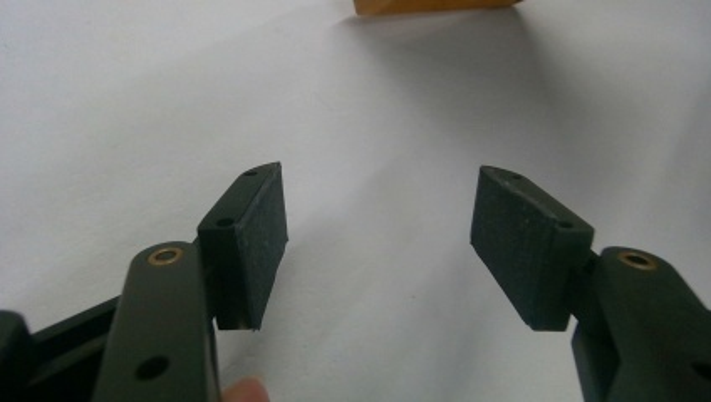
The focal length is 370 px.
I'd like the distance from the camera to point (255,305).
Roughly 8.0 centimetres.
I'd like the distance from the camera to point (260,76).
Roughly 16.0 centimetres.
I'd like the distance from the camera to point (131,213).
Roughly 11.9 centimetres.
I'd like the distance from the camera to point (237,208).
Roughly 8.0 centimetres.
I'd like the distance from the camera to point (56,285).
Roughly 10.5 centimetres.
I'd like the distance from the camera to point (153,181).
Roughly 12.6 centimetres.
